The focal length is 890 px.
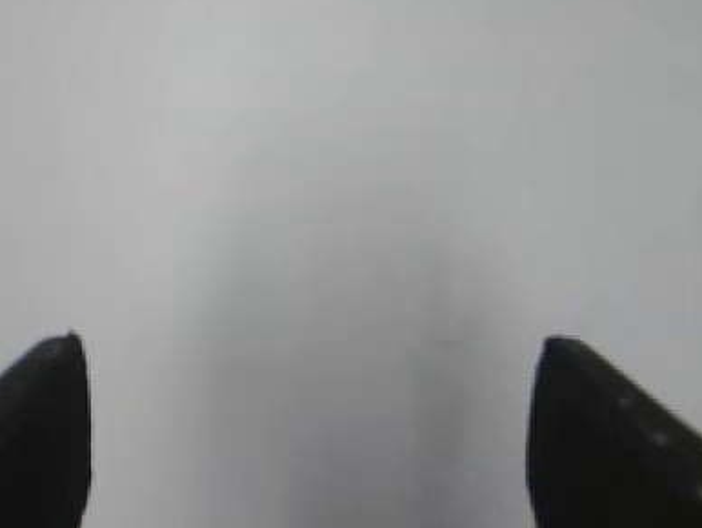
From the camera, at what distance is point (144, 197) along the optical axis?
30.7 cm

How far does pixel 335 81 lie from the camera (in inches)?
12.17

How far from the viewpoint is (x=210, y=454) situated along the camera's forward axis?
1.039 ft

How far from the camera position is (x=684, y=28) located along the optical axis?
0.32 m

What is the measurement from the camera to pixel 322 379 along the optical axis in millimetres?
318

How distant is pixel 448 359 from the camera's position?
321mm

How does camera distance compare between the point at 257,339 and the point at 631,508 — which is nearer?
the point at 631,508

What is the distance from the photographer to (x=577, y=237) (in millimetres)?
322

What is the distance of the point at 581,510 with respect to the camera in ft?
0.35

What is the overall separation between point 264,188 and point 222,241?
24 millimetres

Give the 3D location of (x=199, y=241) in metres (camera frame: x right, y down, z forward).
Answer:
(-0.053, -0.008, 0.310)

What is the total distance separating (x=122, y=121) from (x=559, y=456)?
22.9 cm

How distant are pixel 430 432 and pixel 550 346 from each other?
0.21 meters

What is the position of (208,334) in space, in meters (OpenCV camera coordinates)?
(-0.050, 0.024, 0.313)

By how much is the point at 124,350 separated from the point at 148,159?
0.219 feet

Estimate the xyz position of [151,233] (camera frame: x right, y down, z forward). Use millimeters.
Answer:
(-69, -10, 308)

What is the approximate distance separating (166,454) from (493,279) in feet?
0.42

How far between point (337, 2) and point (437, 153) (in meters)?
0.06

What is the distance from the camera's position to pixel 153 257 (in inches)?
12.17
